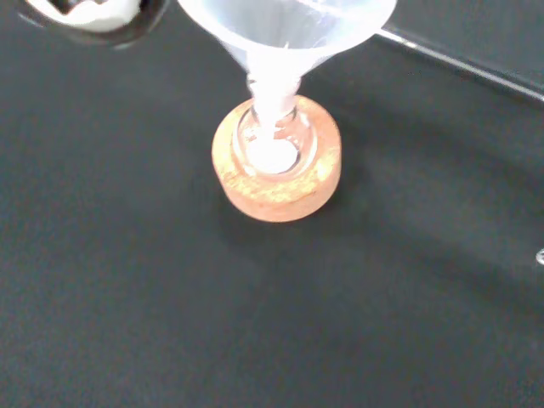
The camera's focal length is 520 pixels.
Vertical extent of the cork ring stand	0.03m.
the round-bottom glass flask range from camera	0.30m.
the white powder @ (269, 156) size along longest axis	0.03m.
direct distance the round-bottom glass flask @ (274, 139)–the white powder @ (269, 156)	0.01m.
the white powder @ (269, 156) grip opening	0.02m.
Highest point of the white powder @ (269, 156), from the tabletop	0.04m.
